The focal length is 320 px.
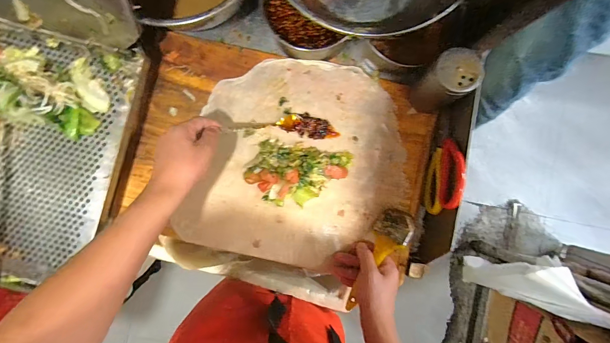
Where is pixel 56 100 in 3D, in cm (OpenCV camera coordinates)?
(-36.2, -10.3, 45.2)

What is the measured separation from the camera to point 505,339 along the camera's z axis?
1.05 m

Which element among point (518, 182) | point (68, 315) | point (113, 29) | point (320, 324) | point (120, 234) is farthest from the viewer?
point (518, 182)

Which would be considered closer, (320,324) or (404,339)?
(320,324)

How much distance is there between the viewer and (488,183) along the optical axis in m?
1.32

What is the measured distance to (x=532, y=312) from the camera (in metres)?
0.96

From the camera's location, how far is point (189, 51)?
52.5 centimetres

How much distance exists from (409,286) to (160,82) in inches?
51.79

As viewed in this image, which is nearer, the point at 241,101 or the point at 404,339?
the point at 241,101

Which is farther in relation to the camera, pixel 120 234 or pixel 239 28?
pixel 239 28

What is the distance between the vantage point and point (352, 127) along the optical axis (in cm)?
53.7

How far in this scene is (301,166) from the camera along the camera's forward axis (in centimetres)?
50.2

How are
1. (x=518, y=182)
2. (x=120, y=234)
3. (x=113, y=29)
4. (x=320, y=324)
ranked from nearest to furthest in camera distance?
(x=120, y=234), (x=113, y=29), (x=320, y=324), (x=518, y=182)

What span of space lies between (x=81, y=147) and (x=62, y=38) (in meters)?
0.17

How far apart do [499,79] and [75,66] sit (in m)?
0.89

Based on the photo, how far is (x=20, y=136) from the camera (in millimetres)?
475

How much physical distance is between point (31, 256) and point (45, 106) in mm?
228

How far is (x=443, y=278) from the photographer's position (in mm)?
1356

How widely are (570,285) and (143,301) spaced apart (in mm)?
1446

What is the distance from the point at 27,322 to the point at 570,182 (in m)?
1.73

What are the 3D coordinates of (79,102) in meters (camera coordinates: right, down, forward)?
(-0.340, -0.105, 0.471)

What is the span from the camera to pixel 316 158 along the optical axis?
19.99 inches

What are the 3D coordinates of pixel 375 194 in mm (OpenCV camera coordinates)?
(119, 37, 544)
